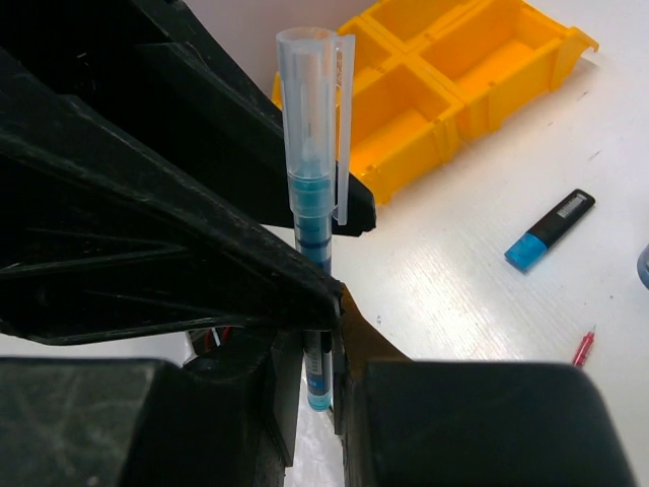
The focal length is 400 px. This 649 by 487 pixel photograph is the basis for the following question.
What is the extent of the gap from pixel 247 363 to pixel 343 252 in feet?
1.363

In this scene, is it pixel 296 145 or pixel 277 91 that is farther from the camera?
pixel 277 91

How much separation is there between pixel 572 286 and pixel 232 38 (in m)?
0.549

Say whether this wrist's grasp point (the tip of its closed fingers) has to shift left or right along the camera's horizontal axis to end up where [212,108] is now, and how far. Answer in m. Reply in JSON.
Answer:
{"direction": "left", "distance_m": 0.025}

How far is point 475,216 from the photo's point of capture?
0.449 meters

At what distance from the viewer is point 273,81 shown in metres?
0.660

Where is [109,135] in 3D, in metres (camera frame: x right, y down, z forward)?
(-0.041, -0.019, 0.072)

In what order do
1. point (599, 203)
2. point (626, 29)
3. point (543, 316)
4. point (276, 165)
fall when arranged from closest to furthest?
point (276, 165)
point (543, 316)
point (599, 203)
point (626, 29)

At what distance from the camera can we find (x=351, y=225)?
11.3 centimetres

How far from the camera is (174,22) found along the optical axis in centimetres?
9.9

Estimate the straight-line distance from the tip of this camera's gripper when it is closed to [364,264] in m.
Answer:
0.326

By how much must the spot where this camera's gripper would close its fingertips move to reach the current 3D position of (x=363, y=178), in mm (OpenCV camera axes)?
(39, -87, 287)

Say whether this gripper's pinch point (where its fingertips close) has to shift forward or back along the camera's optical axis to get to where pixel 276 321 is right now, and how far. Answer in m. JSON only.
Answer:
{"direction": "back", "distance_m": 0.052}

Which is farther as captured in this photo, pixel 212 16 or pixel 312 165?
pixel 212 16

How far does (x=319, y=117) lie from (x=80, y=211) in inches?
1.95

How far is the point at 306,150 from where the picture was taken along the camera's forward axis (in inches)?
3.33

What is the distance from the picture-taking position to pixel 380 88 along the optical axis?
1.632 feet

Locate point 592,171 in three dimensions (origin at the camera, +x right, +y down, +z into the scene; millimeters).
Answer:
(279, -74, 423)

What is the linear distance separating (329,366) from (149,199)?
3.82 inches

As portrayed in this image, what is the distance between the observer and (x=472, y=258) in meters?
0.429

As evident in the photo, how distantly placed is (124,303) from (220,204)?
40 millimetres

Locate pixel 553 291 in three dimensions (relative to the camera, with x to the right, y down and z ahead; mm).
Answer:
(215, 50, 387)

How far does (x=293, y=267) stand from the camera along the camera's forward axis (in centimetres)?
8.7

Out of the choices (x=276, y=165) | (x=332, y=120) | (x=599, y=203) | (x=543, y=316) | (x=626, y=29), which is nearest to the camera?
(x=332, y=120)

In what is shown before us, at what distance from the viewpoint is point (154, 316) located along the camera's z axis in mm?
97

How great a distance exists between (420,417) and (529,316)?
0.403m

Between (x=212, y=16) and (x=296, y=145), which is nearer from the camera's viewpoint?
(x=296, y=145)
